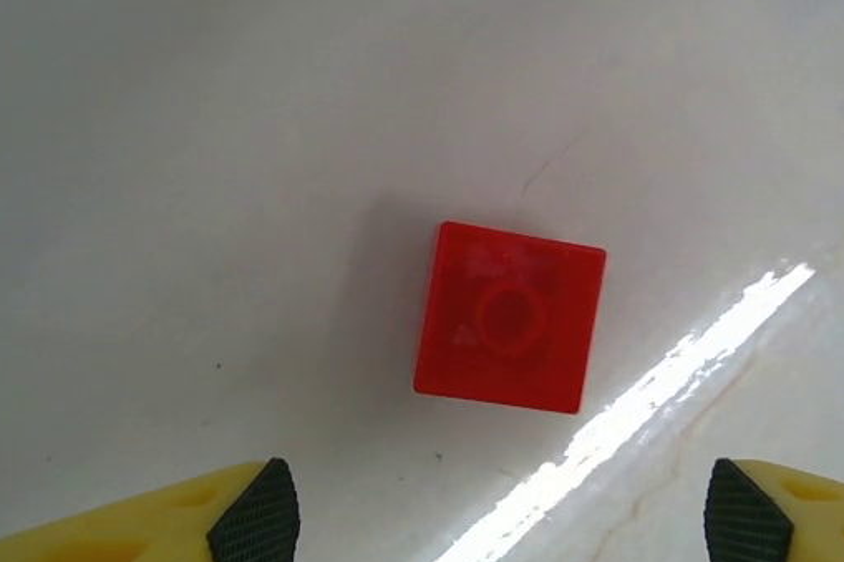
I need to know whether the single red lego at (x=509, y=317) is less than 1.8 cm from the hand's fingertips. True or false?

false

